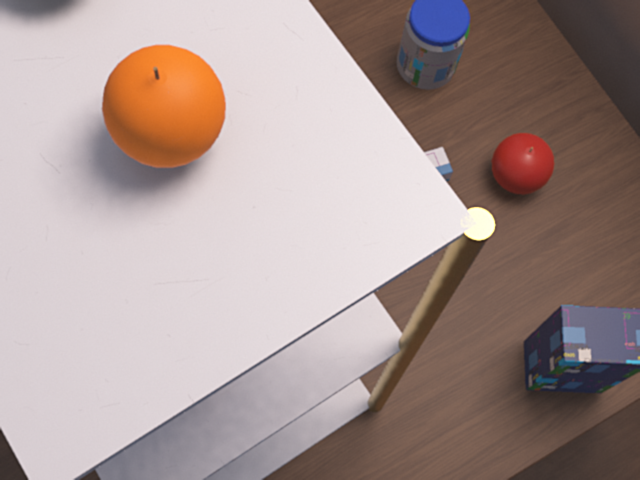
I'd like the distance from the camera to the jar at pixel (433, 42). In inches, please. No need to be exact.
47 in
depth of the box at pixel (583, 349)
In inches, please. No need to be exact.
40 in
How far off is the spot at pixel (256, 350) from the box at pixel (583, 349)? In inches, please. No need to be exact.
23 in
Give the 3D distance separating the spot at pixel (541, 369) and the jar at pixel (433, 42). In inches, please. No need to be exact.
17 in
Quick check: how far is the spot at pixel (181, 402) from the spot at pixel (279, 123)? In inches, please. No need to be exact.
7 in
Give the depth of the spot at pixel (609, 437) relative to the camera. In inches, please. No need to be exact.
80 in
